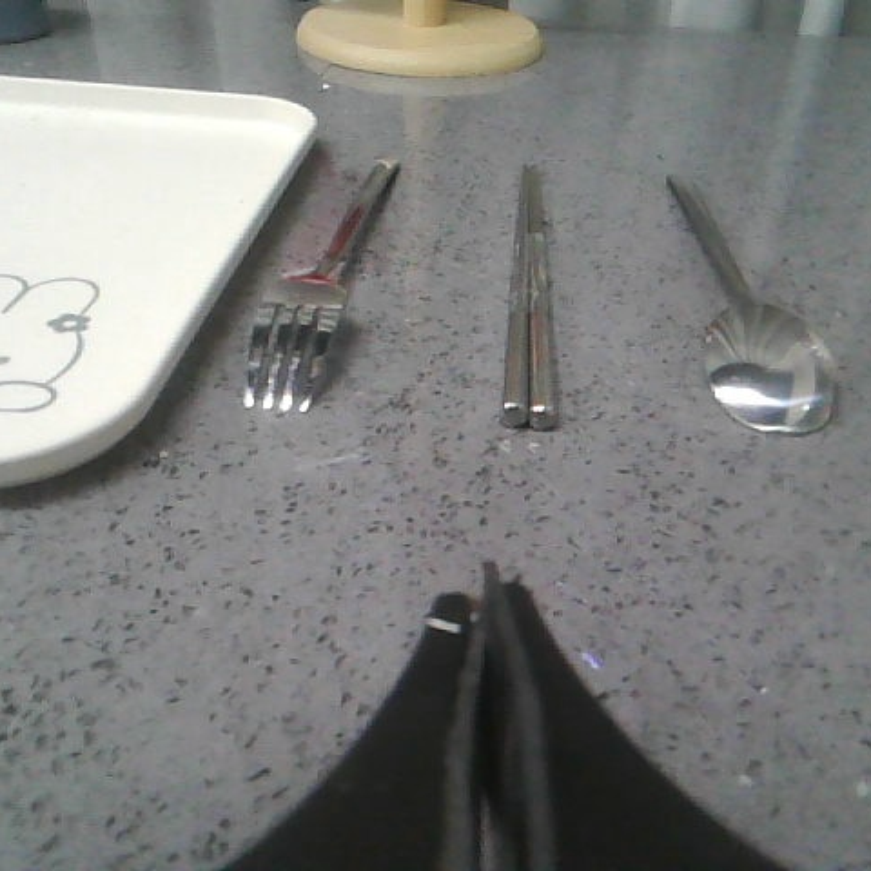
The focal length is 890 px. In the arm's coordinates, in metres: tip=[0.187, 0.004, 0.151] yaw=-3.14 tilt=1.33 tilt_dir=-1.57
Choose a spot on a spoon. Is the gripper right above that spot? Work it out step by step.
Spoon: at (768, 356)
Where the gripper would land: (493, 856)
Error right in the image: about 0.085 m
Error up in the image: about 0.152 m
Image right, in the arm's axes = (cos(yaw), sin(yaw)) = (cos(-3.14), sin(-3.14)) = (-1.000, -0.002)
Image up, in the arm's axes = (-sin(yaw), cos(yaw)) = (0.002, -1.000)
Move = error right * image right + error up * image up = 0.085 * (-1.000, -0.002) + 0.152 * (0.002, -1.000) = (-0.085, -0.152) m
Target = tip + move = (0.187, 0.004) + (-0.085, -0.152) = (0.102, -0.148) m
Length of the move = sqrt((-0.085)^2 + (-0.152)^2) = 0.174 m
Lined up (within 0.02 m)? 0.174 >= 0.02, so no
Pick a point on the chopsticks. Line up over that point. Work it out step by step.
Chopsticks: at (530, 300)
Where the gripper would land: (493, 856)
Error right in the image: about 0.016 m
Error up in the image: about 0.180 m
Image right, in the arm's axes = (cos(yaw), sin(yaw)) = (cos(-3.14), sin(-3.14)) = (-1.000, -0.002)
Image up, in the arm's axes = (-sin(yaw), cos(yaw)) = (0.002, -1.000)
Move = error right * image right + error up * image up = 0.016 * (-1.000, -0.002) + 0.180 * (0.002, -1.000) = (-0.016, -0.180) m
Target = tip + move = (0.187, 0.004) + (-0.016, -0.180) = (0.171, -0.176) m
Length of the move = sqrt((-0.016)^2 + (-0.180)^2) = 0.181 m
Lined up before moving (within 0.02 m)? 0.181 >= 0.02, so no
